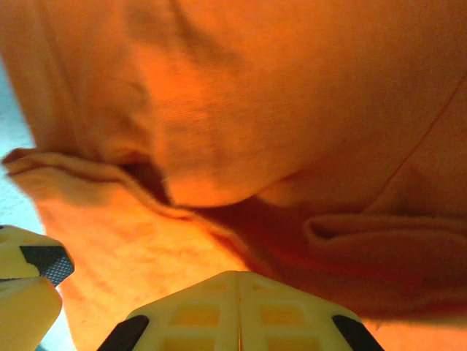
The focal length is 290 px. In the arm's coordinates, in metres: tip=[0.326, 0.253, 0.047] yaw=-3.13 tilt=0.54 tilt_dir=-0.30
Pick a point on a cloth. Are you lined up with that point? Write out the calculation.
Cloth: pixel (290, 131)
Where the gripper would land: (262, 257)
Gap right in the picture ~ 0.008 m
Gap up in the picture ~ 0.047 m
Picture right, in the arm's axes = (cos(yaw), sin(yaw)) = (cos(-3.13), sin(-3.13)) = (-1.000, -0.012)
Picture up, in the arm's axes = (-sin(yaw), cos(yaw)) = (0.012, -1.000)
Move = gap right * picture right + gap up * picture up = 0.008 * (-1.000, -0.012) + 0.047 * (0.012, -1.000) = (-0.007, -0.047) m
Target = tip + move = (0.326, 0.253) + (-0.007, -0.047) = (0.319, 0.206) m
Distance to move = sqrt((-0.007)**2 + (-0.047)**2) = 0.048 m
Lined up (within 0.02 m)? 0.048 >= 0.02, so no
